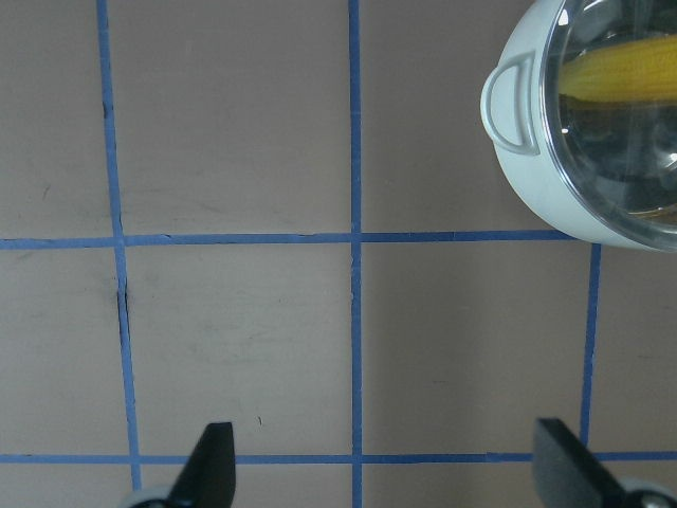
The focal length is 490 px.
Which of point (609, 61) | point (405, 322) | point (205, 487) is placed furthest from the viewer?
point (405, 322)

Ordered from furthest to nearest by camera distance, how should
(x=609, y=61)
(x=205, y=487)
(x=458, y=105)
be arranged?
(x=458, y=105)
(x=609, y=61)
(x=205, y=487)

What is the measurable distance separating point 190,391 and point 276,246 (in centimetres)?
18.0

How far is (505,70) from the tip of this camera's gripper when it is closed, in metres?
0.293

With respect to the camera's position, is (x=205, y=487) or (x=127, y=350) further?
(x=127, y=350)

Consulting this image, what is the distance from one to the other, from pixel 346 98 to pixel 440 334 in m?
0.254

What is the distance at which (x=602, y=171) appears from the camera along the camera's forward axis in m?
0.434

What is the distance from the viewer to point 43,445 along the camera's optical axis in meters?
0.527

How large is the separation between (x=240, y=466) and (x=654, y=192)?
0.489 meters

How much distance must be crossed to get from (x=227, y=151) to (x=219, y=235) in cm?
8.3

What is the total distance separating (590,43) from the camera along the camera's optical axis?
1.347 feet

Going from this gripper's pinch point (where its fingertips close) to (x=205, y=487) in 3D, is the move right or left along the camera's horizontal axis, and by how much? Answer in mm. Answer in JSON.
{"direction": "left", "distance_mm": 45}

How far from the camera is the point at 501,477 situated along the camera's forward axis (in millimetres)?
524

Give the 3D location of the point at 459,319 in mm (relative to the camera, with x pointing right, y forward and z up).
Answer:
(119, 500, -67)

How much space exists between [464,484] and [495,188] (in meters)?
0.315

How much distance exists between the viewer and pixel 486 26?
461 mm

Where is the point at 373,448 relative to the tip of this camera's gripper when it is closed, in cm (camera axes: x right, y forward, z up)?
(2.1, 36.1, -14.9)

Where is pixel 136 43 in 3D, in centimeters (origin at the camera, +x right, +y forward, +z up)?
(-19.7, 46.8, 20.1)

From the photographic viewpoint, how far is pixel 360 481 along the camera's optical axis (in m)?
0.527

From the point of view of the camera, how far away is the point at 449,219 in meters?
0.486

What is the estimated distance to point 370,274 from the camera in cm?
49.5

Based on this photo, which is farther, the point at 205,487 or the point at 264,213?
the point at 264,213

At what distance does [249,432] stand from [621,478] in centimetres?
40.2

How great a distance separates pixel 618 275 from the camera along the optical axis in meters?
0.492

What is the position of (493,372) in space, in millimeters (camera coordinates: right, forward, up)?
(156, 508, -123)

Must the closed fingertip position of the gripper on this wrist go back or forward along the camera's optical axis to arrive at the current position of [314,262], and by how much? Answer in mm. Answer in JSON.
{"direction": "forward", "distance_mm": 334}

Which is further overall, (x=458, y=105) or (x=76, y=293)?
(x=76, y=293)
